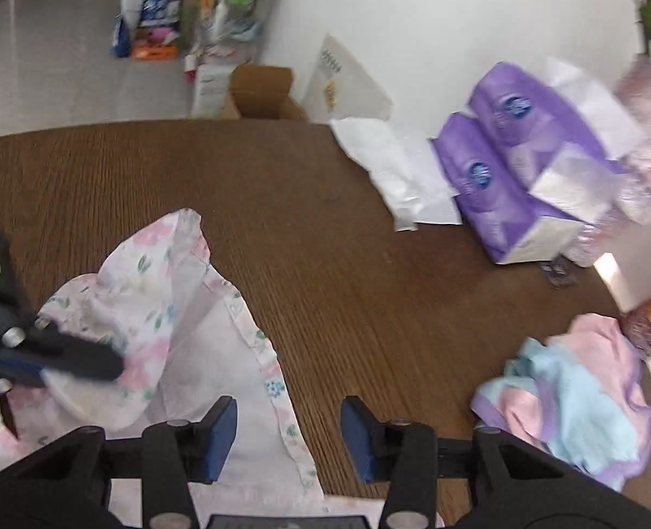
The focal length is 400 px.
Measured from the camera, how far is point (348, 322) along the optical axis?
0.816 ft

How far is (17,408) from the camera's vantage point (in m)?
0.143

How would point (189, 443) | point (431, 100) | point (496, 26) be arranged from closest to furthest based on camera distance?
point (189, 443) < point (496, 26) < point (431, 100)

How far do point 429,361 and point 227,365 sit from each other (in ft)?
0.434

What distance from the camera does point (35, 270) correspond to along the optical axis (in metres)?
0.197

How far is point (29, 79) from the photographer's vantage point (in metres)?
1.419

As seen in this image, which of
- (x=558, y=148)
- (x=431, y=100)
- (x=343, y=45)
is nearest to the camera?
(x=558, y=148)

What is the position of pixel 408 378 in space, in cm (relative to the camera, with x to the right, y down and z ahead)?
(5.2, 6.9, 23.8)

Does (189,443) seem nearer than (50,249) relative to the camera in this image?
Yes

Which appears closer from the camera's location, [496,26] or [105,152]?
[105,152]

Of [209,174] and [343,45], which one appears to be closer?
[209,174]

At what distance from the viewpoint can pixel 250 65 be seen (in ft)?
3.718

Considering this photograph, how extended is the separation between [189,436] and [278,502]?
3.70 inches

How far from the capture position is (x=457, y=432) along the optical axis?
22.6cm

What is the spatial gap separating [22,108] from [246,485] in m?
1.851

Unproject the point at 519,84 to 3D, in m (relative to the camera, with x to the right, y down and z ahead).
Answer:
(0.169, -0.158, 0.297)

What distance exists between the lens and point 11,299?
10.3 cm

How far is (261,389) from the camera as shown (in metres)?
0.188

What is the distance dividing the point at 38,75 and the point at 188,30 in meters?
0.811

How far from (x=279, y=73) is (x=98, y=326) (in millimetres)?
1207

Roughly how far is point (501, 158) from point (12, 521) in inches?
14.30

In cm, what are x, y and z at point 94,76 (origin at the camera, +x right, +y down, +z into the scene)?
(-105.9, -92.6, 154.1)

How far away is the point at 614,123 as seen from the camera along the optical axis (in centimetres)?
25.2
